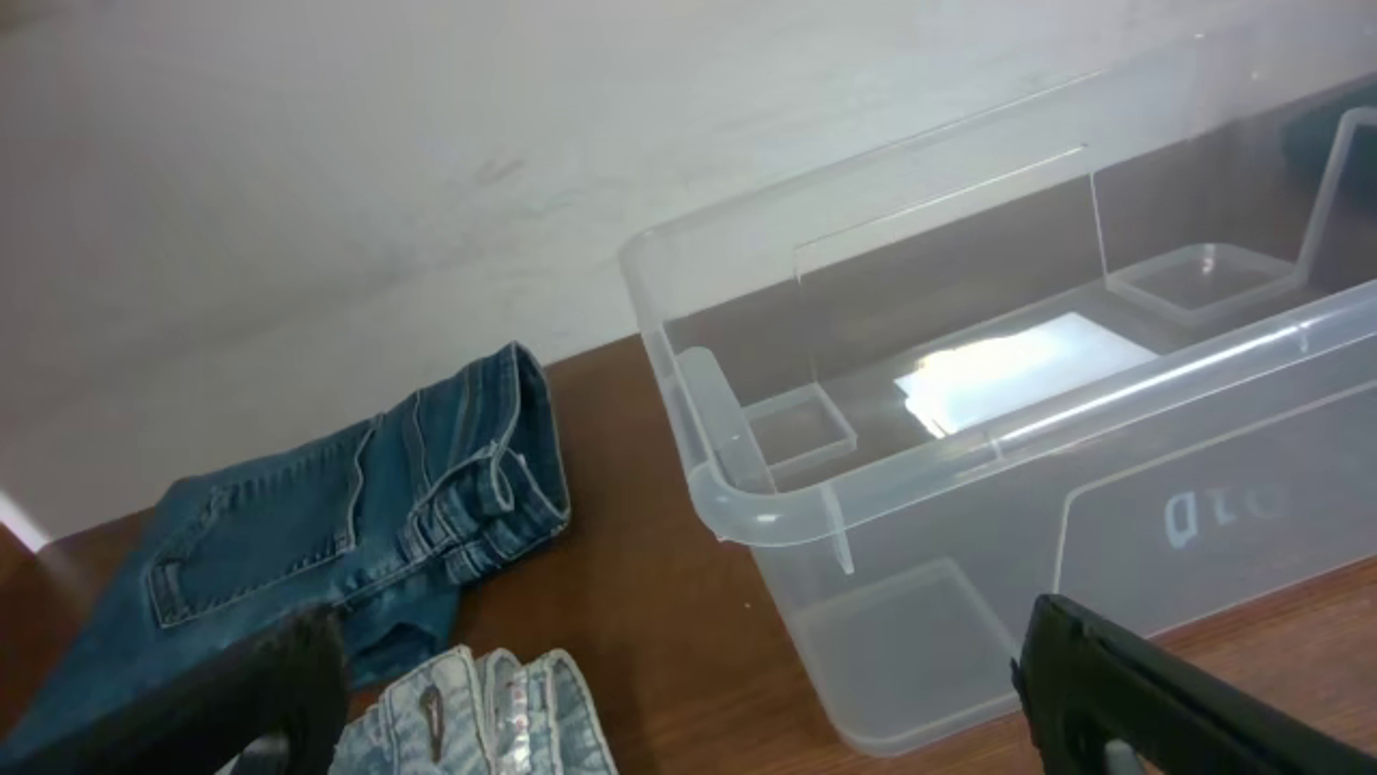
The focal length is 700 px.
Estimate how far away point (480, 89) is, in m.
0.535
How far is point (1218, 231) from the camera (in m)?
0.452
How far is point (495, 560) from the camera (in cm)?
38.3
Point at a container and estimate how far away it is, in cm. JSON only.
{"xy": [1012, 343], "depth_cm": 43.7}
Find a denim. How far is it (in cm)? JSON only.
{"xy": [356, 524], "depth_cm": 40.8}
